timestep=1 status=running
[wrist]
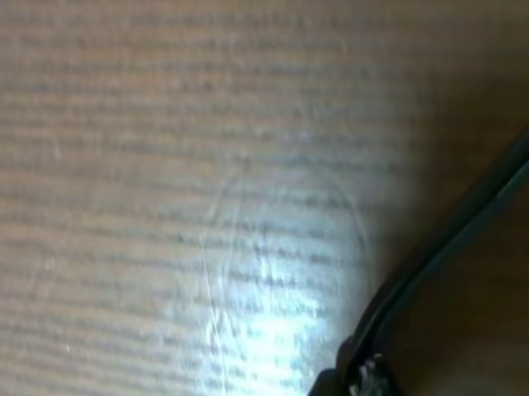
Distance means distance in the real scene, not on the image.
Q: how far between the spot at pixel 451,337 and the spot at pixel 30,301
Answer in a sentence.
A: The distance is about 8.8 cm.
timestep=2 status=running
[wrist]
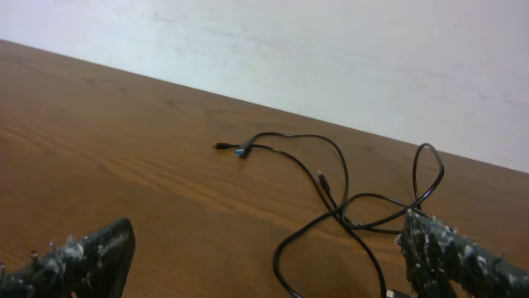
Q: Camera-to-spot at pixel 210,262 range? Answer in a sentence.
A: I'd estimate 26.7 cm.
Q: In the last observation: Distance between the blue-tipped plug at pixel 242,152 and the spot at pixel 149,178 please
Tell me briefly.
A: Somewhere around 14.5 cm.
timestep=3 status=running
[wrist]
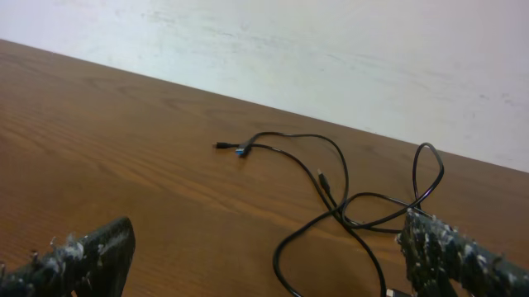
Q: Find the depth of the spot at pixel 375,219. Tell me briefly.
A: Depth: 35.7 cm.
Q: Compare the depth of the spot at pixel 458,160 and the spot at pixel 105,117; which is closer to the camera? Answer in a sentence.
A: The spot at pixel 105,117 is closer to the camera.
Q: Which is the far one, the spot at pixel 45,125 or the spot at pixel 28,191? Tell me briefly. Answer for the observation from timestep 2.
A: the spot at pixel 45,125
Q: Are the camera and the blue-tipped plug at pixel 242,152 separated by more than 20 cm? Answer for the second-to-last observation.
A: Yes
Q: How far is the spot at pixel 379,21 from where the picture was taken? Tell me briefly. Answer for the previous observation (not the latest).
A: Maybe 46.1 cm.
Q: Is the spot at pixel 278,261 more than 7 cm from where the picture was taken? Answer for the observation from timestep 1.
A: Yes
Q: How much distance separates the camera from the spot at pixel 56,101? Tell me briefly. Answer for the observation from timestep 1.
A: Around 11.0 cm.
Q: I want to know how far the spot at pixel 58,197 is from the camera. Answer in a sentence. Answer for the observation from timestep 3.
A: The spot at pixel 58,197 sits about 30.3 cm away.
